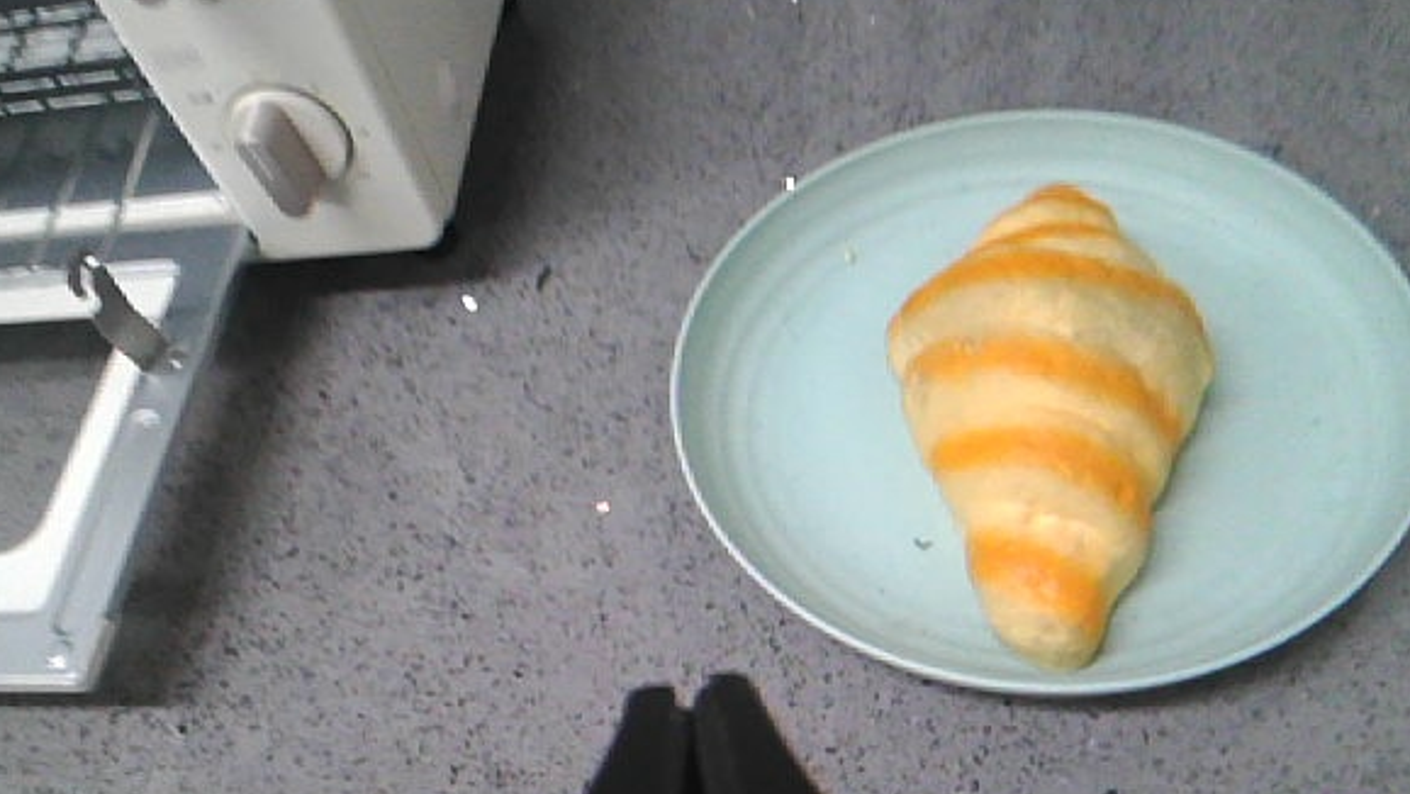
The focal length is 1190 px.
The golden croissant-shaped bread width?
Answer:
0.079 meters
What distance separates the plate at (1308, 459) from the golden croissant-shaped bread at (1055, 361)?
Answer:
0.079 meters
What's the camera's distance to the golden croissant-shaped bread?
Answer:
0.301 meters
